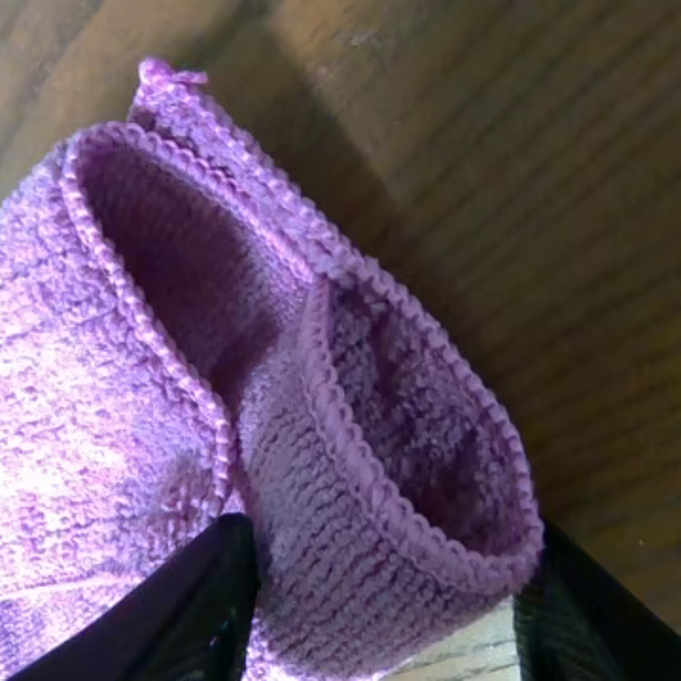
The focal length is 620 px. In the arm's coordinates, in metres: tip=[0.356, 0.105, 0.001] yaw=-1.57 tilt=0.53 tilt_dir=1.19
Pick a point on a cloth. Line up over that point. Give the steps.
Cloth: pixel (174, 367)
Going straight down, the gripper lands at: (381, 562)
Offset right in the image ≈ -0.034 m
Offset up in the image ≈ 0.028 m
Image right, in the arm's axes = (cos(yaw), sin(yaw)) = (cos(-1.57), sin(-1.57)) = (0.001, -1.000)
Image up, in the arm's axes = (-sin(yaw), cos(yaw)) = (1.000, 0.001)
Move = offset right × image right + offset up × image up = -0.034 × (0.001, -1.000) + 0.028 × (1.000, 0.001) = (0.028, 0.034) m
Goal = tip + move = (0.356, 0.105) + (0.028, 0.034) = (0.384, 0.139) m
Distance to move = √(0.028² + 0.034²) = 0.044 m
Already lined up (within 0.02 m)? 0.044 ≥ 0.02, so no
